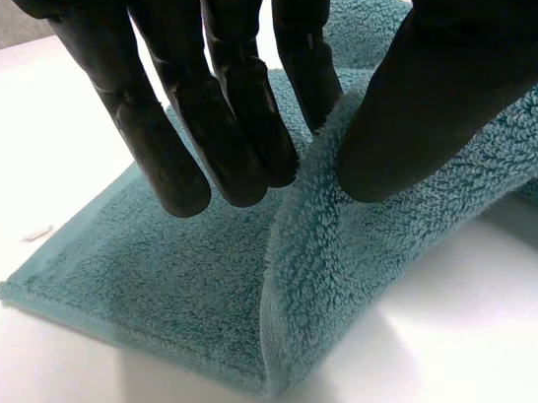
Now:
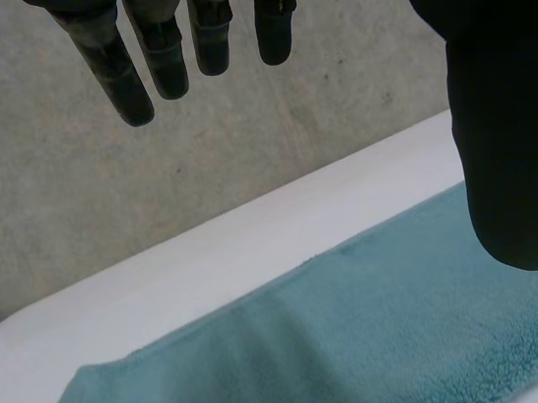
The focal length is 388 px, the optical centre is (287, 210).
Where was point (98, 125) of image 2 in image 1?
out of view
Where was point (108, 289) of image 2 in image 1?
[14, 61]
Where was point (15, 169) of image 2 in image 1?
out of view
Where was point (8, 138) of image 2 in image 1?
out of view
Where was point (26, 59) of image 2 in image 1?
out of view
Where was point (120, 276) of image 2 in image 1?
[28, 53]
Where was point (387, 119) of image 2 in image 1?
out of view
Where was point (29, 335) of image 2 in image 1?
out of view
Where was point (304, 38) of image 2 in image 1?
out of view
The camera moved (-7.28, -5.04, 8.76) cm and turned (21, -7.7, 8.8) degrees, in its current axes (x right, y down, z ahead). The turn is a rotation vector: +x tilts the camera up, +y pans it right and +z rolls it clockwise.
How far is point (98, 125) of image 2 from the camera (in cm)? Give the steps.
Same point in image 1: out of view, so can't triangulate
Depth by eye ≈ 59.1 cm
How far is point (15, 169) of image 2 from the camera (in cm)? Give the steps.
Same point in image 1: out of view, so can't triangulate
Depth by eye ≈ 56.6 cm
